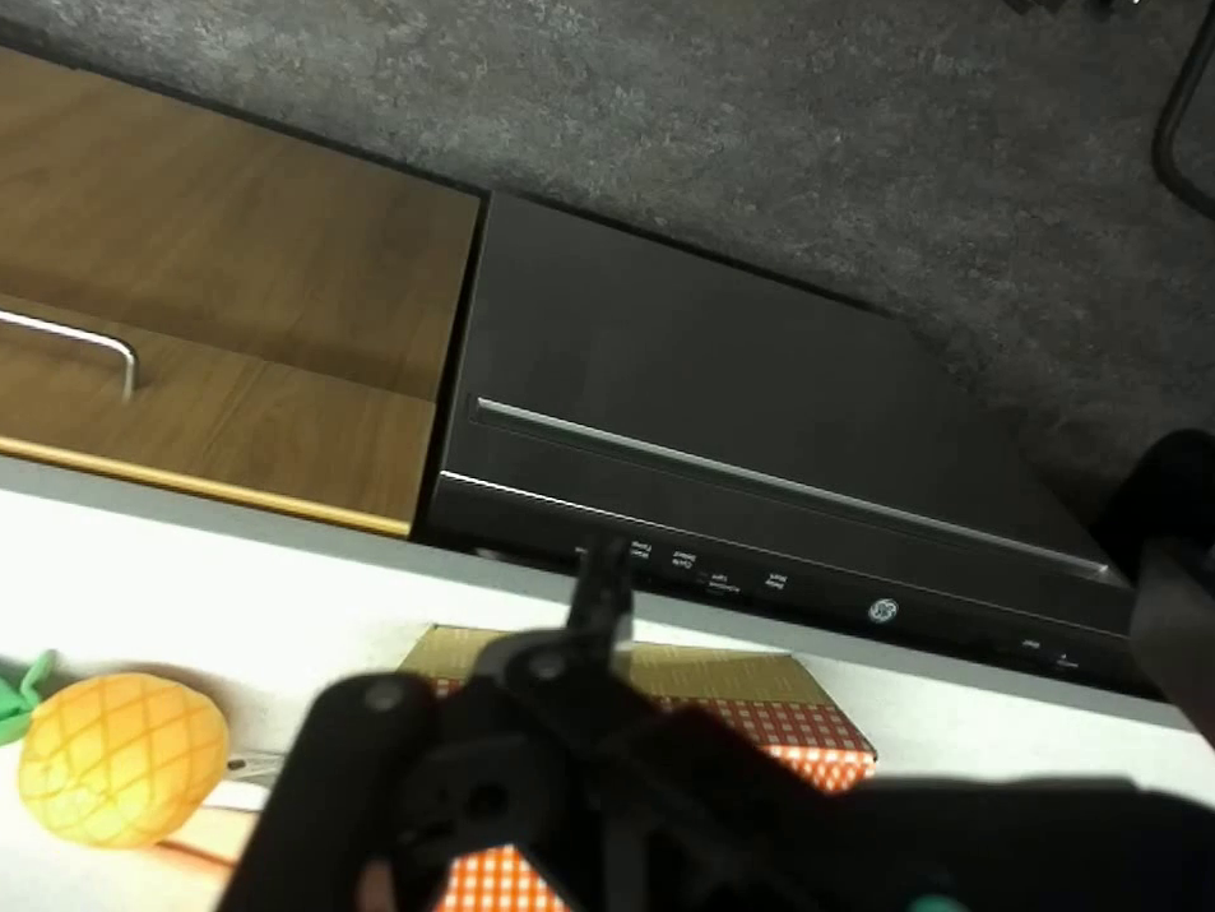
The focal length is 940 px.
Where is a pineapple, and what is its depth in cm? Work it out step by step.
Location: (123, 763)
Endpoints: (123, 674), (123, 847)
Span in the image = 847 - 674 = 173 px
Actual span: about 8.6 cm
Distance = focal length * actual span / span in the image = 940 * 8.6 / 173 = 46.7 cm
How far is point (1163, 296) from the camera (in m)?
1.515
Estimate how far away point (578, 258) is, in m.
1.030
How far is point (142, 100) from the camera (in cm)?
102.3
